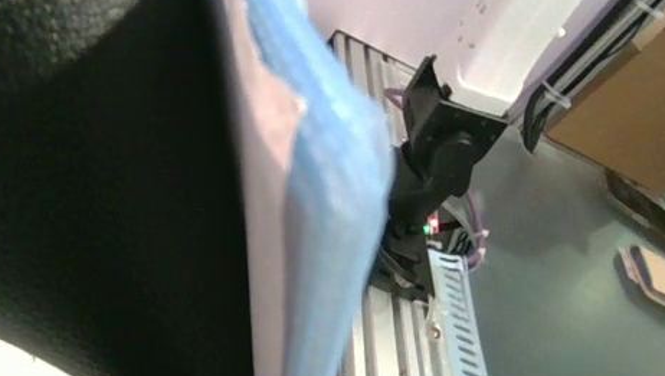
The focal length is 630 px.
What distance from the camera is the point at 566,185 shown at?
2.897ft

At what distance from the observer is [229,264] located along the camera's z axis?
6.6 centimetres

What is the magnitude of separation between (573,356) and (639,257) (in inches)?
9.32

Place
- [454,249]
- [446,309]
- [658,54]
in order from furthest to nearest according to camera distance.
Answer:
[658,54] → [454,249] → [446,309]

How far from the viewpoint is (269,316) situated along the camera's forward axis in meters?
0.061

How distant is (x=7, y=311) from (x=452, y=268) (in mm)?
573

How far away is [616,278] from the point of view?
77.6 cm

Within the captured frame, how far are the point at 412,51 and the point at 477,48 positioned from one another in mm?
408

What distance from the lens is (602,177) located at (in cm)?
96.2

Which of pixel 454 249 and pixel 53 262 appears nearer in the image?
pixel 53 262

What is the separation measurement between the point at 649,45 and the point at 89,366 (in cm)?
90.7

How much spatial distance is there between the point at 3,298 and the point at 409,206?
1.692 feet

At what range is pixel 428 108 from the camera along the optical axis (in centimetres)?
50.7

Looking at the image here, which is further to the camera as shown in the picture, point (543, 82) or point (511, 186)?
point (543, 82)

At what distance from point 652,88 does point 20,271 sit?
957 mm

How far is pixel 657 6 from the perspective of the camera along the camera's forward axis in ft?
2.650

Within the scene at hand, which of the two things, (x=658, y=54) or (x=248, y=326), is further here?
(x=658, y=54)

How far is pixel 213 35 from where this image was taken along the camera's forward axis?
0.198 feet

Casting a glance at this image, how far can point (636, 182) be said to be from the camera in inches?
39.74

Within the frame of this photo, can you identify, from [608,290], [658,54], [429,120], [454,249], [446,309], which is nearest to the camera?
[429,120]

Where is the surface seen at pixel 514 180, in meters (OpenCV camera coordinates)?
(0.218, -0.010, 0.810)

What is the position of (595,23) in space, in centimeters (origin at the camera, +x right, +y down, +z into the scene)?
(32.7, -20.9, 84.3)

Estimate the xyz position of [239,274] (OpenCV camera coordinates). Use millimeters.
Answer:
(-10, 9, 67)
